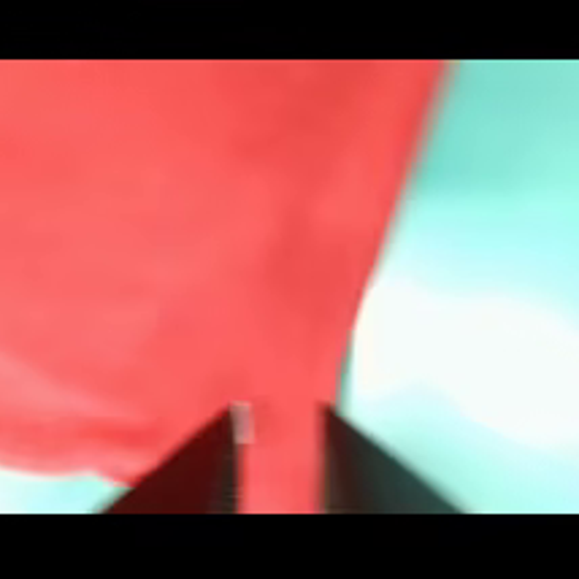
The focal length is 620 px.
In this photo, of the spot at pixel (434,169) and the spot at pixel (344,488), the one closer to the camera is the spot at pixel (344,488).
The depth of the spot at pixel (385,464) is five inches.
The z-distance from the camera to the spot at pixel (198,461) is five inches.
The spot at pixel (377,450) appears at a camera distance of five inches.
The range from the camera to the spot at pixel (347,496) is five inches.
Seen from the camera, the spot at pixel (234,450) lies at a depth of six inches.
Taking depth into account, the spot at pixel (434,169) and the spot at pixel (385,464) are six inches apart.
